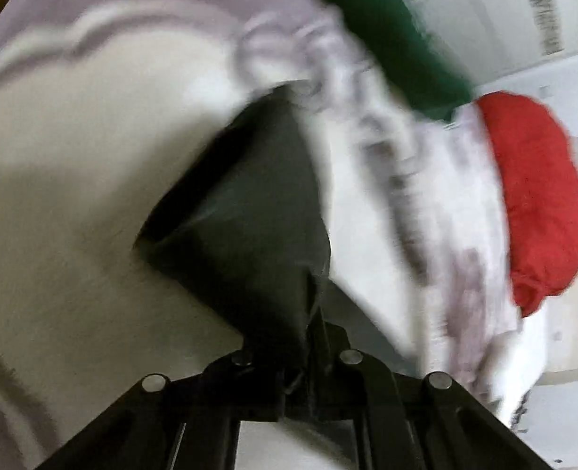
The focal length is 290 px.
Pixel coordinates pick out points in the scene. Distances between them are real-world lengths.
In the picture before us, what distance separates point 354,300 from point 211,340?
11.8 cm

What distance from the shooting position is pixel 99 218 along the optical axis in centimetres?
14.4

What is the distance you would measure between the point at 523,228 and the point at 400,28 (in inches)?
35.68

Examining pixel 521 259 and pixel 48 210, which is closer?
pixel 48 210

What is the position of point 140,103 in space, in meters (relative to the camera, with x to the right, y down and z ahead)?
(-0.099, -0.087, 0.160)

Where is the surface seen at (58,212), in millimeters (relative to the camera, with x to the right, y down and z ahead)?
(-134, -12, 129)

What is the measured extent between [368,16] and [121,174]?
332 mm

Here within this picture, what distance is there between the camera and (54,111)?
122 millimetres

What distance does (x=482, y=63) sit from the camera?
43.64 inches

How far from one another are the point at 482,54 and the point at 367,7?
53.30 inches

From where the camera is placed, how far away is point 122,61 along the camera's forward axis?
15.0cm

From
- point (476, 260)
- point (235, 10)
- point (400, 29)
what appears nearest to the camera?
point (235, 10)

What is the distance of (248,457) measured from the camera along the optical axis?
0.510ft

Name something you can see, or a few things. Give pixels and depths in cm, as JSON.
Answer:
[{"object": "green garment", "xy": [390, 36], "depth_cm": 28.0}, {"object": "blanket", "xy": [55, 196], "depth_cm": 12.8}, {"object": "red garment", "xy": [535, 196], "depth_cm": 79.7}]

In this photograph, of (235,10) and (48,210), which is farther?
(235,10)

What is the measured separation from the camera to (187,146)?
0.590ft

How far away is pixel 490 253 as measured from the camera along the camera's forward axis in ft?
1.877

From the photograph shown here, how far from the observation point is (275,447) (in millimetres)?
171
